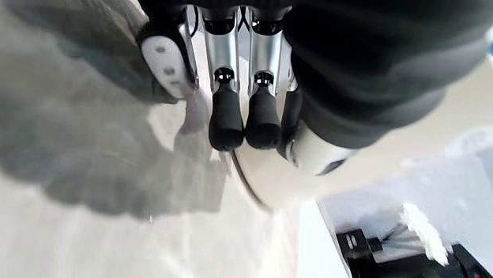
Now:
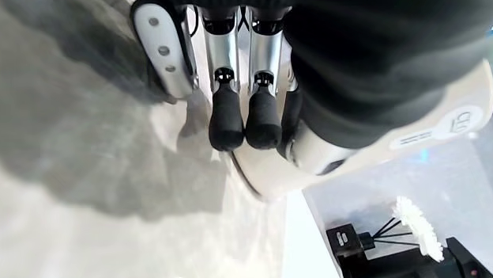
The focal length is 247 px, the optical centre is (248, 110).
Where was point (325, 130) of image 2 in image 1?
on the gripper
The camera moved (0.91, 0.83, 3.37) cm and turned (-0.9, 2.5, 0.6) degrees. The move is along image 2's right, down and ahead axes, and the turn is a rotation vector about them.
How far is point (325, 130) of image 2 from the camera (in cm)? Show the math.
Same point in image 1: it moves with the camera, so can't triangulate
Depth ≈ 8.8 cm
